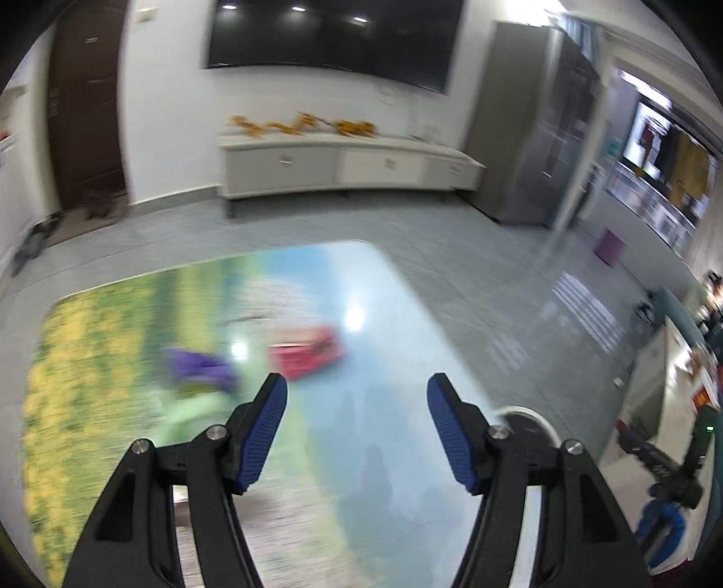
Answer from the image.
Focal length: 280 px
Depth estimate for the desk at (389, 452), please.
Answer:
approx. 22.8 centimetres
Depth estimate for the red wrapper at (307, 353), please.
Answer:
approx. 27.0 centimetres
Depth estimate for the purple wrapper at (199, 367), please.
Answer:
approx. 22.3 centimetres
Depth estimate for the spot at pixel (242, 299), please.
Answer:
approx. 32.8 centimetres
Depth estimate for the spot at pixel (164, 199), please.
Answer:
approx. 128.7 centimetres
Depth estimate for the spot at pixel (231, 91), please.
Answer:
approx. 104.1 centimetres
